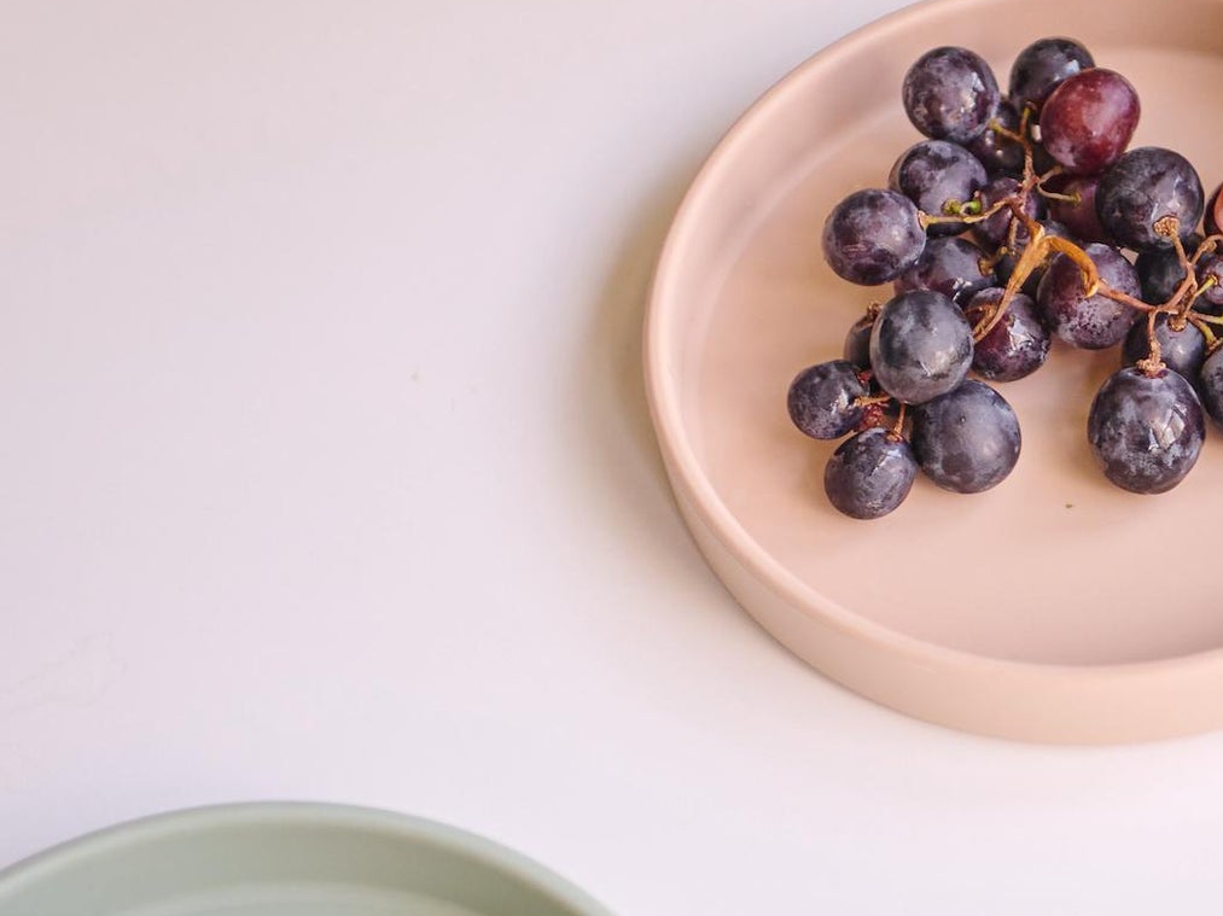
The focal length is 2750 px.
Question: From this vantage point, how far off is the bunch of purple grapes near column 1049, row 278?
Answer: Approximately 57.2 centimeters.

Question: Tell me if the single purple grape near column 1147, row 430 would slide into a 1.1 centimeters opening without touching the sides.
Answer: No.

